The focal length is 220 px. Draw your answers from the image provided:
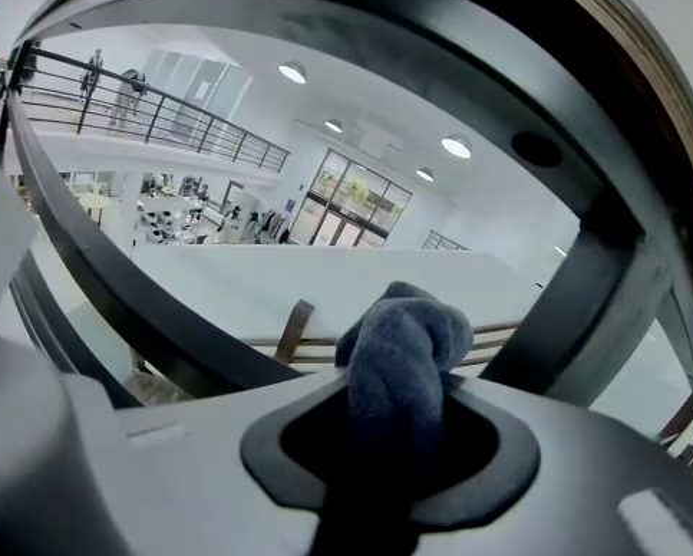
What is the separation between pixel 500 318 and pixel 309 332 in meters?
1.60

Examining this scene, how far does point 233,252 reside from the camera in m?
1.80

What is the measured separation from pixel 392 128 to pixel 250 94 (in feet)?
12.19

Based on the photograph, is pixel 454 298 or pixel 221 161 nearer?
pixel 454 298

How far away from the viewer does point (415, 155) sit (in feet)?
18.79

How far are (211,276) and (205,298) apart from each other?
241 mm

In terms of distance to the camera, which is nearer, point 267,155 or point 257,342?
point 257,342

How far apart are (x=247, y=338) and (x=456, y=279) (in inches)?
74.72

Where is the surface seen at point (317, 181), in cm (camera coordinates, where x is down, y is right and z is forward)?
(-342.7, -112.5, 752.6)

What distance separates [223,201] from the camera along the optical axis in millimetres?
8160

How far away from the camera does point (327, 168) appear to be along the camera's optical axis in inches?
288.51

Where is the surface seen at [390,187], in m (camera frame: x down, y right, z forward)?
(-3.190, 1.480, 7.135)

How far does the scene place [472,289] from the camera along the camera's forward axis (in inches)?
58.45

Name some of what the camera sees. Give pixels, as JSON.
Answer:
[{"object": "cloth", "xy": [401, 346]}]

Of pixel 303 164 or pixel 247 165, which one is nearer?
pixel 247 165

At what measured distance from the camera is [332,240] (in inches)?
319.59

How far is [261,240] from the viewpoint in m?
8.00

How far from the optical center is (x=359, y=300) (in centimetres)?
167.9
